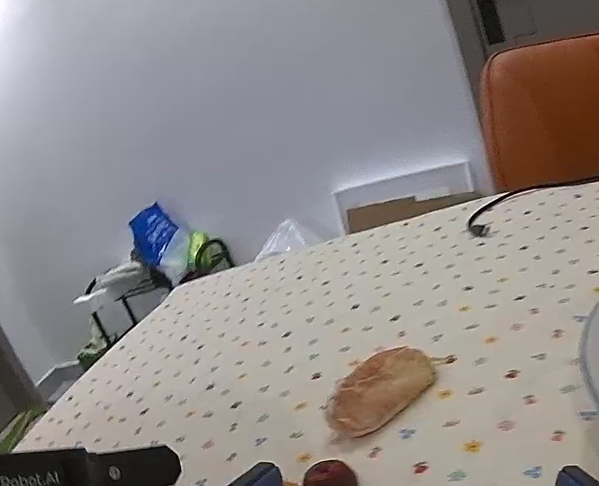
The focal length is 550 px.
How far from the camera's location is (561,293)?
32.0cm

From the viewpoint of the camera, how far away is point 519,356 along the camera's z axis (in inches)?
10.89

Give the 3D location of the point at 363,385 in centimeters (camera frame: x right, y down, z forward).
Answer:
(3.3, 7.5, 28.1)

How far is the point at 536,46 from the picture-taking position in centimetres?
66.2

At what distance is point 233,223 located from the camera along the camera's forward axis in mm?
2052

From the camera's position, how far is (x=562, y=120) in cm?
61.5

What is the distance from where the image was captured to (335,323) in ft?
1.335

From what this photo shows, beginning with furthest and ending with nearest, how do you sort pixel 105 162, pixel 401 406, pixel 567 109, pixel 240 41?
1. pixel 105 162
2. pixel 240 41
3. pixel 567 109
4. pixel 401 406

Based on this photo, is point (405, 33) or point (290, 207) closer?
point (405, 33)

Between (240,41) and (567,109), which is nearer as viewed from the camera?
(567,109)

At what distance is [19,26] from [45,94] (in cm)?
35.9

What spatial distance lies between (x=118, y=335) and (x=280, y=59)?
4.334 feet

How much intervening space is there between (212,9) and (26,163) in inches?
44.10

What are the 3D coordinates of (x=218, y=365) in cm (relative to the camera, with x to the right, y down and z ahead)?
(-6.5, 9.2, 42.0)

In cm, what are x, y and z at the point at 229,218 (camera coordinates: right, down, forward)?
(-26.4, -9.4, 205.4)

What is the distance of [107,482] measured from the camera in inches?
7.04

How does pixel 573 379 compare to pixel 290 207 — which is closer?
pixel 573 379

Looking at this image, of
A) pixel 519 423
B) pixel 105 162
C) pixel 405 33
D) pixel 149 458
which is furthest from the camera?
pixel 105 162

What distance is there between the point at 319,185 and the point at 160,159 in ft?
2.093

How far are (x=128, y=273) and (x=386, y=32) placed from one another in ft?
4.164

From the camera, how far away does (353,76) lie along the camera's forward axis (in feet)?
5.690

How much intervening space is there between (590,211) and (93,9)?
2054mm

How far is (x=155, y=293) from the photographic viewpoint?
2.134 metres
